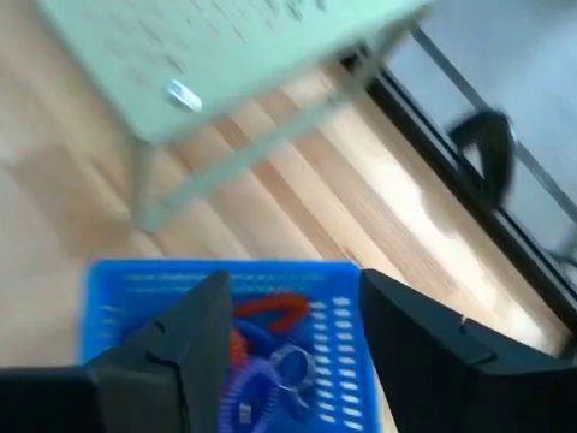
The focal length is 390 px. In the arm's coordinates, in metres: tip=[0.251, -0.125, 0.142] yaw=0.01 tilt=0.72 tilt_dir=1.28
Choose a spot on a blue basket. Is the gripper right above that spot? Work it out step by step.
Blue basket: at (136, 288)
Where the gripper would land: (219, 319)
Error right in the image ≈ -0.052 m
Error up in the image ≈ 0.014 m
Image right, in the arm's axes = (cos(yaw), sin(yaw)) = (cos(0.01), sin(0.01)) = (1.000, 0.010)
Image up, in the arm's axes = (-sin(yaw), cos(yaw)) = (-0.010, 1.000)
Move = error right * image right + error up * image up = -0.052 * (1.000, 0.010) + 0.014 * (-0.010, 1.000) = (-0.052, 0.013) m
New position = tip + move = (0.251, -0.125) + (-0.052, 0.013) = (0.199, -0.112) m
Distance to move = sqrt((-0.052)^2 + 0.013^2) = 0.054 m
Lined up (within 0.02 m)? 0.054 >= 0.02, so no
